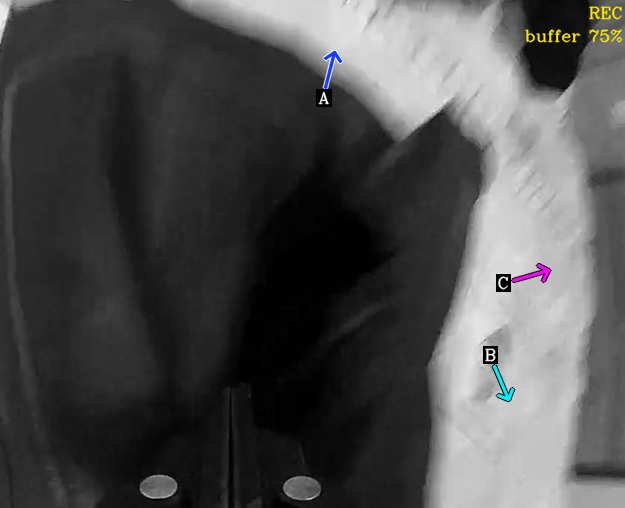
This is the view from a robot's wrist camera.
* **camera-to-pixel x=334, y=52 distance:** 343 mm.
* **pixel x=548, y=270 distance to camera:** 671 mm.
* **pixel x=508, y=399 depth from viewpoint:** 501 mm.
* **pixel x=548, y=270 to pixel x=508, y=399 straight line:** 264 mm.
